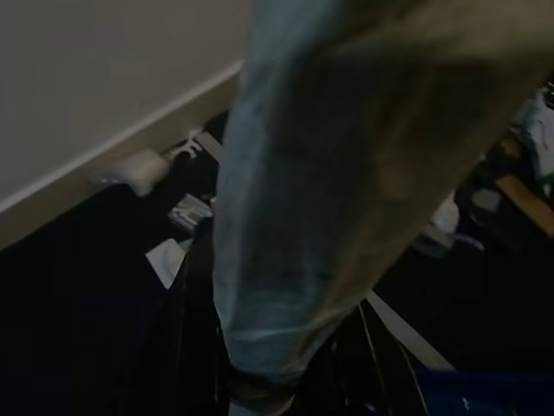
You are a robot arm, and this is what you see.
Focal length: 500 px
(1) How far off is point (178, 210) from point (172, 335), in m? Tell me briefly.
Solution: The estimated distance from point (178, 210) to point (172, 335) is 0.754 m.
(2) How far away from the viewer does point (178, 210) sit, in m? Tell me briefly.
Solution: The camera sees point (178, 210) at a depth of 0.809 m.
(3) Taking depth into account, what's the distance between point (425, 76) and point (61, 239), in m? Tell me briefly.
Solution: Point (425, 76) and point (61, 239) sit about 0.846 m from each other.
(4) Is point (172, 335) at less than 0.046 m from the camera?
Solution: No
(5) Which is closer to where the photo was taken from, point (425, 76) or point (128, 248)? Tell me briefly.
Solution: Weighing point (425, 76) against point (128, 248) for camera distance, the nearer is point (425, 76).
(6) Estimate depth: point (270, 247). Use m. Tell me briefly.
Solution: Point (270, 247) lies at roughly 0.061 m from the camera.
(7) Depth estimate for point (61, 239), please. Use m. Tell me briefly.
Solution: Looking through the camera, point (61, 239) is about 0.802 m away.
